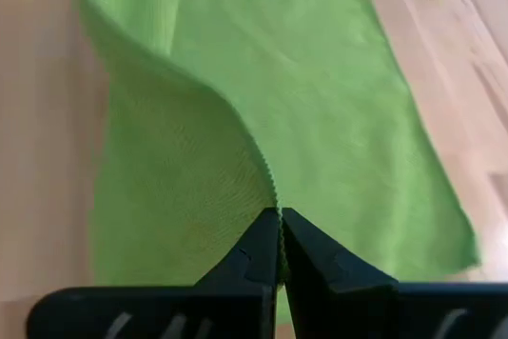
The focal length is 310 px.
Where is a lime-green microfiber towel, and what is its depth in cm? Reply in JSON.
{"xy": [263, 119], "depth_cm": 23.6}
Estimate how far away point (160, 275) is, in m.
0.174
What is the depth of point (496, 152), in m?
0.270
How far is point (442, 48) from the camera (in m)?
0.310
